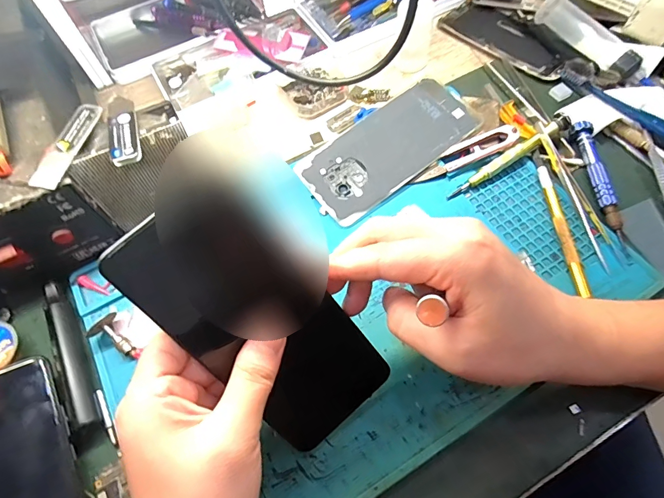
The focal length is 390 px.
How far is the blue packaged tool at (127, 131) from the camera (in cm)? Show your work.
Edge pixels: (117, 96), (127, 165)
Physical size parallel to the image plane ≈ 4.7 cm
Size in the image = sqrt((127 - 117)^2 + (165 - 96)^2) = 70 px
Distance from the camera = focal length * physical size / size in the image = 390 * 4.7 / 70 = 26.2 cm
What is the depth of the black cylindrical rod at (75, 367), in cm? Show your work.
Edge pixels: (54, 282), (87, 444)
Physical size parallel to the image plane ≈ 11.6 cm
Size in the image = sqrt((87 - 54)^2 + (444 - 282)^2) = 165 px
Distance from the camera = focal length * physical size / size in the image = 390 * 11.6 / 165 = 27.4 cm
